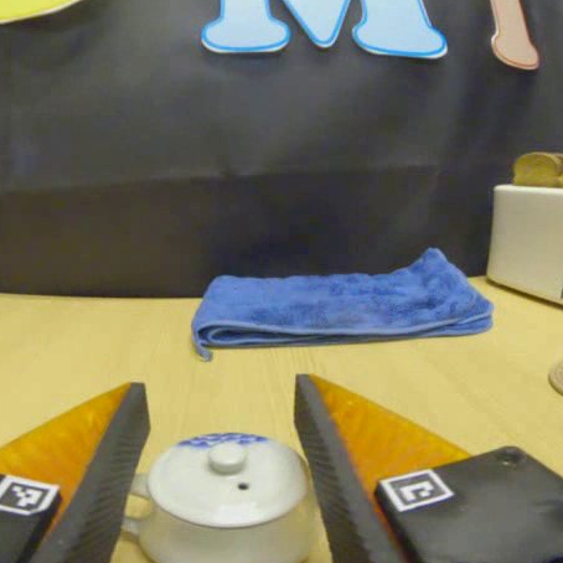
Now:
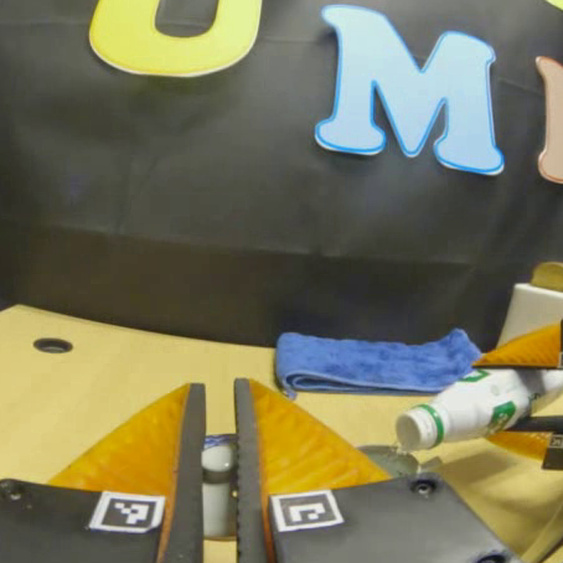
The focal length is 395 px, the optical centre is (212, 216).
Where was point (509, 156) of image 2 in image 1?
[451, 38]
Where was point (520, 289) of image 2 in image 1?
[502, 191]
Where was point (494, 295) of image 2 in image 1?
[475, 204]
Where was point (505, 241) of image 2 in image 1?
[471, 136]
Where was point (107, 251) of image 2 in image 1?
[4, 213]
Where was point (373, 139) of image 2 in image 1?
[275, 34]
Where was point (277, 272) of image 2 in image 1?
[188, 205]
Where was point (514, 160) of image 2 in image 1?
[459, 42]
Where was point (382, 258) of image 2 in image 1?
[315, 171]
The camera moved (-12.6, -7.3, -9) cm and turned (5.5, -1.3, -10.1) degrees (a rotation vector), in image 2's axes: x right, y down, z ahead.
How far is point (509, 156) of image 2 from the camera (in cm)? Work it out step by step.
In image 1: (451, 38)
Lens distortion: too large to triangulate
Depth ≈ 60.5 cm
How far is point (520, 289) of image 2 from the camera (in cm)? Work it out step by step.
In image 1: (502, 191)
Lens distortion: too large to triangulate
Depth ≈ 56.8 cm
